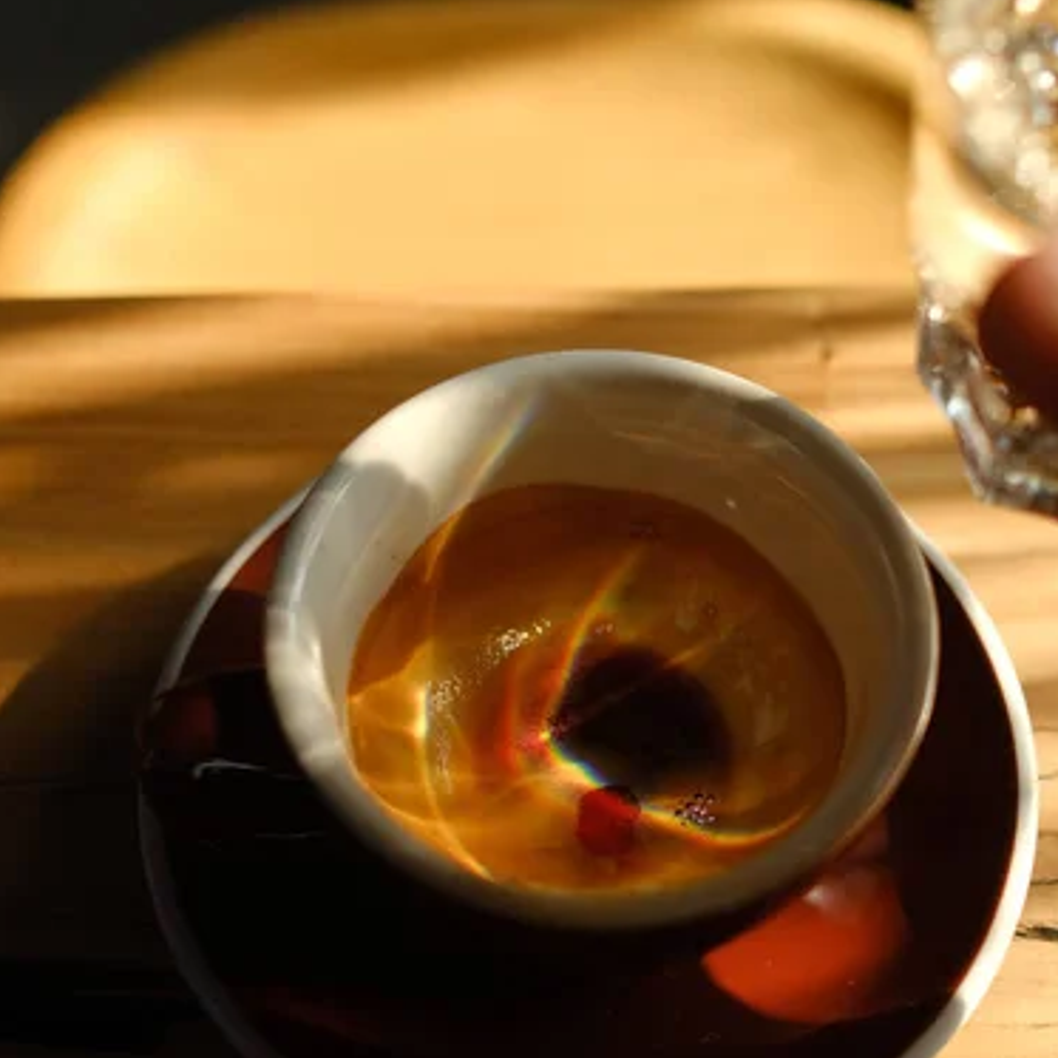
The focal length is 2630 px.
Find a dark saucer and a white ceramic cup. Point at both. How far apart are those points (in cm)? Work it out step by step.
Dark saucer: pixel (551, 1028), depth ≈ 38.2 cm
White ceramic cup: pixel (625, 455), depth ≈ 41.1 cm
Offset in the image plane ≈ 8.4 cm
Depth offset = 41.1 - 38.2 = 2.9 cm
Distance = sqrt(offset in the image plane^2 + depth offset^2) = sqrt(8.4^2 + 2.9^2) = 8.9 cm
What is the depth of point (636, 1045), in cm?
38.1
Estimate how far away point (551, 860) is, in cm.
40.1
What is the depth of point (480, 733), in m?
0.42
